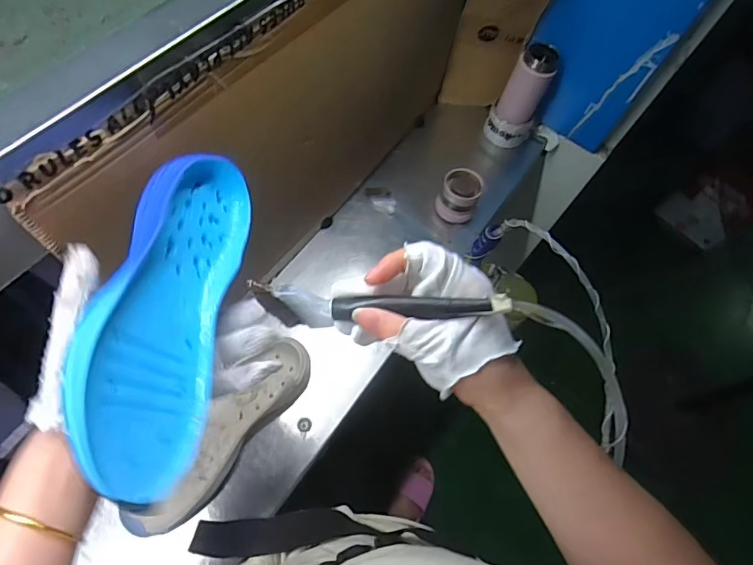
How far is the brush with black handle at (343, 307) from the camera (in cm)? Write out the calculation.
Endpoints: (250, 291), (513, 307)
Physical span ≈ 16.8 cm
Span in the image = √((513 - 250)² + (307 - 291)²) = 263 px
Focal length ≈ 480 px
Distance from the camera = focal length · physical span / span in the image = 480 · 16.8 / 263 = 30.7 cm
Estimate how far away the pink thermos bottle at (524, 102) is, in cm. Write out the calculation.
Endpoints: (545, 43), (499, 147)
Physical span ≈ 20.1 cm
Span in the image = √((545 - 499)² + (147 - 43)²) = 114 px
Distance from the camera = focal length · physical span / span in the image = 480 · 20.1 / 114 = 84.6 cm
